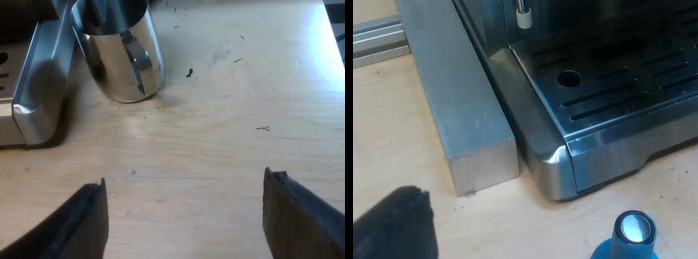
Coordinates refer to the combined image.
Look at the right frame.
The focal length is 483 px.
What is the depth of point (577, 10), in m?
0.422
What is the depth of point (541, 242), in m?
0.353
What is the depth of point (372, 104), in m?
0.446
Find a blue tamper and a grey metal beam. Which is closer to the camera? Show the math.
Blue tamper: pixel (628, 252), depth ≈ 28.9 cm
Grey metal beam: pixel (437, 60), depth ≈ 41.3 cm
Compare the depths: 28.9 < 41.3
Closer: blue tamper
